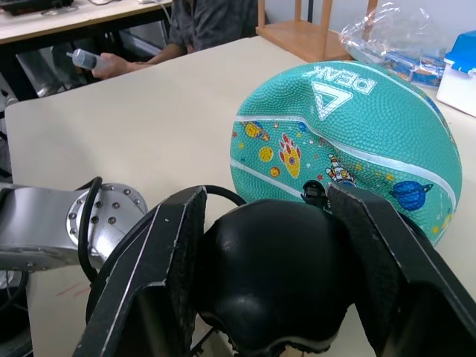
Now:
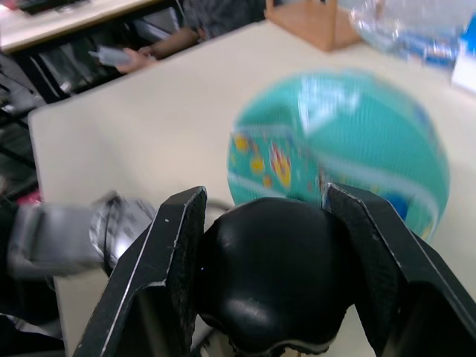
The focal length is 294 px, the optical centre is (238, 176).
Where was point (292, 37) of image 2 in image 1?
[282, 52]
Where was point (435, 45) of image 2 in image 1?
[421, 65]
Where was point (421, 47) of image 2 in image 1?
[408, 67]
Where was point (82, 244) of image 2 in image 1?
[57, 233]
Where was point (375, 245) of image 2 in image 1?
on the gripper
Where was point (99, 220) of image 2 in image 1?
[80, 209]
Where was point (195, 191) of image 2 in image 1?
on the gripper
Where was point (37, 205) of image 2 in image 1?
[6, 189]
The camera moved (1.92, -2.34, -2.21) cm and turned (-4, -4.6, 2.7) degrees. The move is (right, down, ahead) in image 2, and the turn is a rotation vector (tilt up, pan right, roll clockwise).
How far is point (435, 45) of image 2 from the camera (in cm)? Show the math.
Match in image 1: (421, 65)
Lens distortion: small
With the camera's turn undone = (421, 65) rotated by (4, 4.6, -2.7) degrees = (456, 24)
Shift in x = 456 - 435 = 21 px
Pixels from centre = 456 - 238 = 218 px
Depth = (focal length × move right - pixels from centre × move ahead) / shift = (294 × 1.92 - 218 × (-2.21)) / 21 = (564.48 - (-481.78)) / 21 = 1046.26 / 21 = 49.8 cm
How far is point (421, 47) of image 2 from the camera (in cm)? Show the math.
Match in image 1: (408, 67)
Lens distortion: small
With the camera's turn undone = (408, 67) rotated by (4, 4.6, -2.7) degrees = (441, 27)
Shift in x = 441 - 421 = 20 px
Pixels from centre = 441 - 238 = 203 px
Depth = (focal length × move right - pixels from centre × move ahead) / shift = (294 × 1.92 - 203 × (-2.21)) / 20 = (564.48 - (-448.63)) / 20 = 1013.11 / 20 = 50.7 cm
